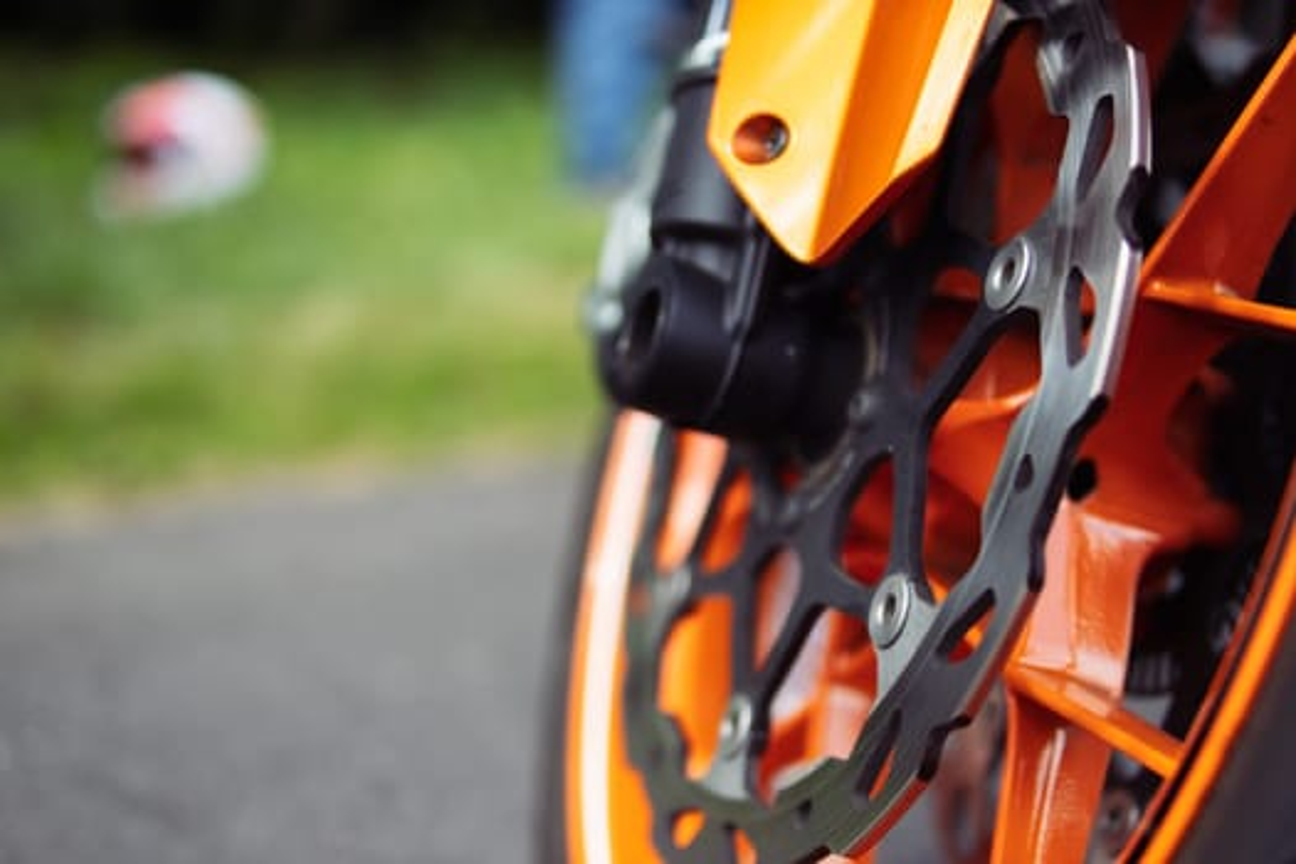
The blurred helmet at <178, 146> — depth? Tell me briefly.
Around 4.4m.
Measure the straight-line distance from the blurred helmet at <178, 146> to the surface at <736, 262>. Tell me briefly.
Roughly 2.9m in a straight line.
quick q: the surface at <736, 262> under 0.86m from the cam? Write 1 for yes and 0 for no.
0
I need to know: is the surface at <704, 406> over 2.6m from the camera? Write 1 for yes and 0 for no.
0
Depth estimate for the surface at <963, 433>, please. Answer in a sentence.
It's about 1.6m away.
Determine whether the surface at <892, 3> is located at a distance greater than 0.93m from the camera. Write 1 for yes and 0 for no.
1
